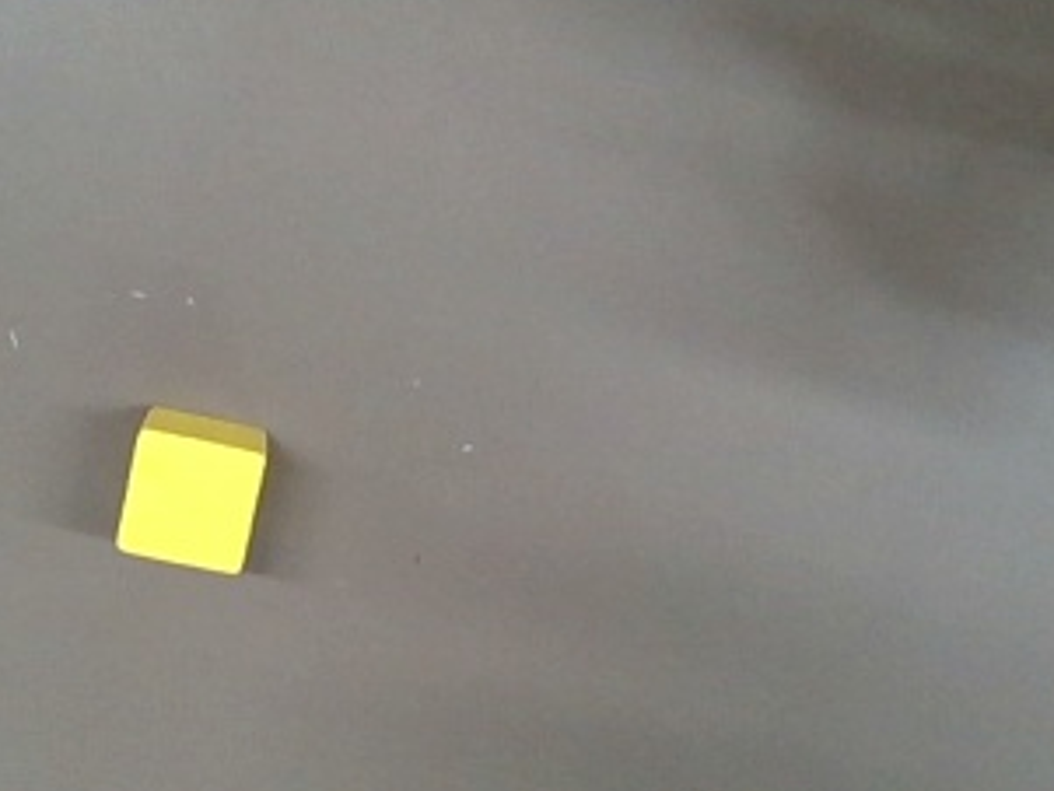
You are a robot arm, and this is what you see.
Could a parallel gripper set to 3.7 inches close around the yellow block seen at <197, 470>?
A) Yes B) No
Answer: A
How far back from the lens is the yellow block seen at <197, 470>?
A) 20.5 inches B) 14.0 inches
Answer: A
